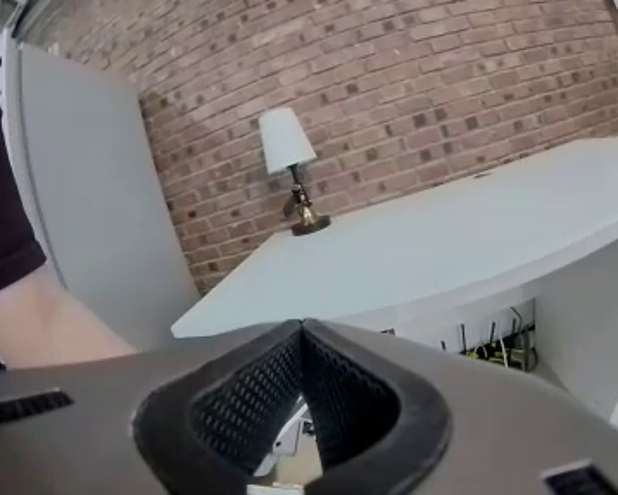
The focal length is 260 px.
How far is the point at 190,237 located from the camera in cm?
104.4

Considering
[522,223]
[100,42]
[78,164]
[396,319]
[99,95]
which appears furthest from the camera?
[100,42]

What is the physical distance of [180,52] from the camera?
790mm

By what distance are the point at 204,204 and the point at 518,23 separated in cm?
145.7

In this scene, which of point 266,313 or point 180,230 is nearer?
point 266,313

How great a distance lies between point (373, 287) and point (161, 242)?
814 mm

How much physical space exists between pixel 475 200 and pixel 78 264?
3.309 feet

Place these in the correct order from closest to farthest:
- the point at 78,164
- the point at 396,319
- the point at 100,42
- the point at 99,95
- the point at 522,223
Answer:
the point at 396,319 < the point at 522,223 < the point at 78,164 < the point at 99,95 < the point at 100,42

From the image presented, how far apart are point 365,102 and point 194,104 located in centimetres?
66.7

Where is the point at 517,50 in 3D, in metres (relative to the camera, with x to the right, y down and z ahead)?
(0.800, -0.679, 0.631)

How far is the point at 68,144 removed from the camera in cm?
52.1

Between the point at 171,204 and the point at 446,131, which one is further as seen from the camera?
the point at 171,204

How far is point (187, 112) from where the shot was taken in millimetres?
873

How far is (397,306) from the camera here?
319 millimetres

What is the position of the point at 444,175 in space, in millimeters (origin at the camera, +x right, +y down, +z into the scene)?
(481, -238, 827)

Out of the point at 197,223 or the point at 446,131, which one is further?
the point at 197,223

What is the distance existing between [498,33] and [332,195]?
2.938 feet

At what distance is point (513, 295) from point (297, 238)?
2.845 feet

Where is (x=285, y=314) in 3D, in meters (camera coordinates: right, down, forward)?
(-0.033, 0.098, 0.380)

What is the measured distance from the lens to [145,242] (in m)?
0.80

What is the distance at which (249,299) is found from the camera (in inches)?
18.41

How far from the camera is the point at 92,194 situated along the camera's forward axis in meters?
0.61

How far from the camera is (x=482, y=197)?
56.6cm
